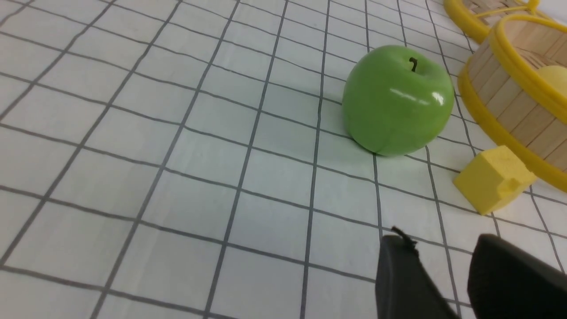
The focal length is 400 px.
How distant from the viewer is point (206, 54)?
0.331 m

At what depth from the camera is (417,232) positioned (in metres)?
0.268

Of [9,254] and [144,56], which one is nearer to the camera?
[9,254]

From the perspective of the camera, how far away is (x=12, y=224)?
19.5 centimetres

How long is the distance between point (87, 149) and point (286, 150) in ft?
0.414

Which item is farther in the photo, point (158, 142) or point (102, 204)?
point (158, 142)

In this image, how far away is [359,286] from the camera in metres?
0.227

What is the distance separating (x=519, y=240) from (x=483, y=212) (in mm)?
32

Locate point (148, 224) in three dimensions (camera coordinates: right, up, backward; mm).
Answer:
(-74, -32, -215)

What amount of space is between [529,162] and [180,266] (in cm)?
31.6

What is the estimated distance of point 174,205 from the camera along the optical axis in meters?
0.227

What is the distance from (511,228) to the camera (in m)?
0.300

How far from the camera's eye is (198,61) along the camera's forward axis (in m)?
0.322

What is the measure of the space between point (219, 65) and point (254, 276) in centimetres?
18.5

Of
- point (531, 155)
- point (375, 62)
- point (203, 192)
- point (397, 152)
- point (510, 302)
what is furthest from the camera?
point (531, 155)

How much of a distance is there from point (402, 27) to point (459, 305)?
1.166 ft

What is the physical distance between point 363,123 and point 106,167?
171mm

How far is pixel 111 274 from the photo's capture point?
0.193 metres

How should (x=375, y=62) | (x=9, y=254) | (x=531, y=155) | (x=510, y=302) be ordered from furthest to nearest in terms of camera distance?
(x=531, y=155)
(x=375, y=62)
(x=9, y=254)
(x=510, y=302)

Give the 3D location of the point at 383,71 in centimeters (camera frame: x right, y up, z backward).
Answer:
(6.6, 6.3, -27.0)

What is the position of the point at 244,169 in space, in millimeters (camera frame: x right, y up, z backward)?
(-27, -4, -260)

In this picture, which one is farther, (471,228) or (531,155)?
(531,155)

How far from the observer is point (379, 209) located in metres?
0.272
